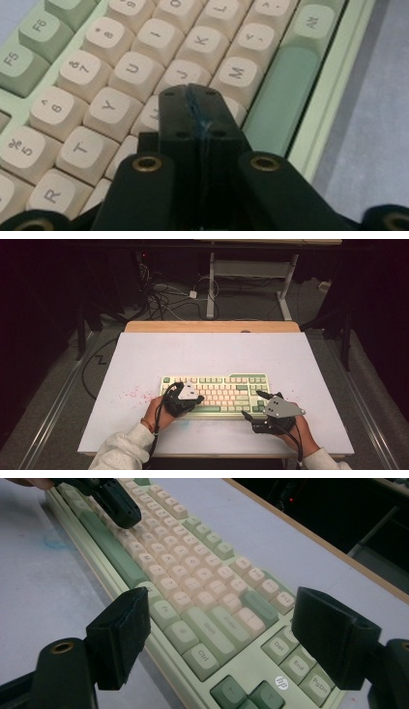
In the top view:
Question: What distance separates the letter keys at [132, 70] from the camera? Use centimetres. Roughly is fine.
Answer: 13

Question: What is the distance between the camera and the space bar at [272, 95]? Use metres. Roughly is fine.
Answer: 0.13

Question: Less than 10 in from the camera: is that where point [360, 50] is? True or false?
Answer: true

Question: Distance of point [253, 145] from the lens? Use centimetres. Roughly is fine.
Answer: 12

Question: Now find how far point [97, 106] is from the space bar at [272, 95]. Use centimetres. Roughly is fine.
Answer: 7

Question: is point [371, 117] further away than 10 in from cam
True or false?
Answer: false

